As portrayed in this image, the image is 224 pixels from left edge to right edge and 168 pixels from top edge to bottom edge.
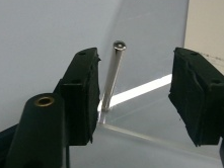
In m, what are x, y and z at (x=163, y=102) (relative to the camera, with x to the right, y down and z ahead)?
(0.039, 0.014, 0.163)

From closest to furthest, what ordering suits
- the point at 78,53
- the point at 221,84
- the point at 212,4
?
1. the point at 221,84
2. the point at 78,53
3. the point at 212,4

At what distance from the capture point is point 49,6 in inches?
8.11

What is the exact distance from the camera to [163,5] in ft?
0.739

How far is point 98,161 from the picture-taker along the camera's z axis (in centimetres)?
13.6

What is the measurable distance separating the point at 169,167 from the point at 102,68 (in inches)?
3.40

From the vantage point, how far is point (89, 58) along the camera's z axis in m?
0.099

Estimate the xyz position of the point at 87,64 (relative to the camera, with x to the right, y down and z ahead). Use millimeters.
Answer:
(-10, -8, 94)

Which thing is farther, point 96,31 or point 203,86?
point 96,31

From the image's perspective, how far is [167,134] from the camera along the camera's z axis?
5.90 inches

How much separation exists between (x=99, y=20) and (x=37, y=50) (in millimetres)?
64

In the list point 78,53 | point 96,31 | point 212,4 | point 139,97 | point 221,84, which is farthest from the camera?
point 212,4

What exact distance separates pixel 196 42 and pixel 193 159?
4.24 inches

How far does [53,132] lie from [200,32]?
189mm

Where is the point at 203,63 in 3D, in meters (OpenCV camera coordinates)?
(0.039, -0.009, 0.092)

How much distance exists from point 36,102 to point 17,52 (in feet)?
0.370

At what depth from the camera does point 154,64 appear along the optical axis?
18.2cm

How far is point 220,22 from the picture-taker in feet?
0.722

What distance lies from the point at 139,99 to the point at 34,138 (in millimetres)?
109

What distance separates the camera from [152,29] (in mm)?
203

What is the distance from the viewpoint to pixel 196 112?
0.280 feet

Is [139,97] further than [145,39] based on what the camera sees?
No

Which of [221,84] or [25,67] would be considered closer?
[221,84]
